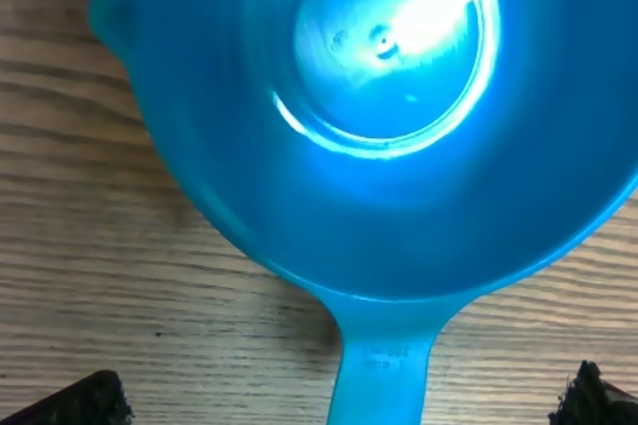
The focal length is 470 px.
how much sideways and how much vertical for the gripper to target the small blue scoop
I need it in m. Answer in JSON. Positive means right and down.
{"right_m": 0.015, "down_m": -0.046}

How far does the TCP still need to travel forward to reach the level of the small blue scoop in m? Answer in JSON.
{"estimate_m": 0.047}

